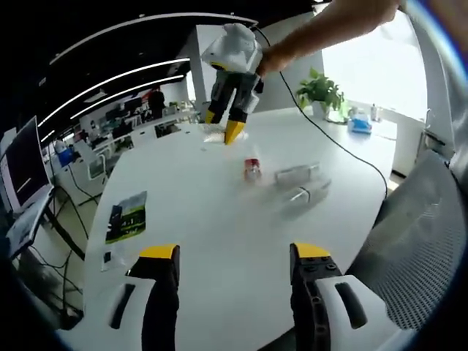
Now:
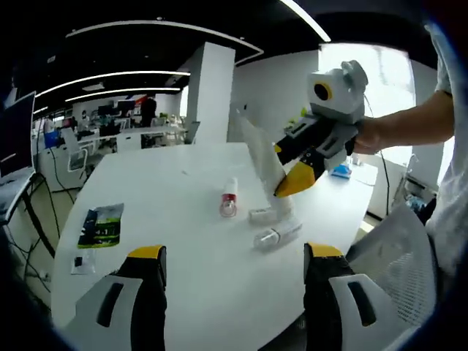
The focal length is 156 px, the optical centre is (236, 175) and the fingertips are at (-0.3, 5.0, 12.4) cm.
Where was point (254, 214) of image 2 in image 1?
[280, 175]
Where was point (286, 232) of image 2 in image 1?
[316, 189]
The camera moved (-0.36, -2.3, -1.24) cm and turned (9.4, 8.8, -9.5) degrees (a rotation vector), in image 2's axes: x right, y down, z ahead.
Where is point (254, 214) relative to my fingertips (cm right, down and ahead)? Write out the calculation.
Match in image 1: (280, 175)
Lens distortion: small
Without the rotation = (280, 175) rotated by (-9.4, -8.8, 9.5) degrees = (253, 206)
Shift in y = 206 − 214 = -8 px, too small to triangulate
Depth ≈ 33.8 cm
Right of the camera ≈ 4.0 cm
Down from the camera ≈ 8.8 cm
Offset = (right, down, depth) − fingertips = (4.0, 8.8, 33.8) − (-0.3, 5.0, 12.4) = (4.3, 3.8, 21.4) cm
Between the fingers? no
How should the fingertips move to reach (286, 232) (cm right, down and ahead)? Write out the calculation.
Match in image 1: (316, 189)
Lens distortion: small
Without the rotation = (316, 189) rotated by (-9.4, -8.8, 9.5) degrees = (285, 225)
Shift in y = 225 − 232 = -7 px, too small to triangulate
Depth ≈ 28.6 cm
Right of the camera ≈ 9.9 cm
Down from the camera ≈ 11.4 cm
Offset = (right, down, depth) − fingertips = (9.9, 11.4, 28.6) − (-0.3, 5.0, 12.4) = (10.2, 6.4, 16.2) cm
Between the fingers? no
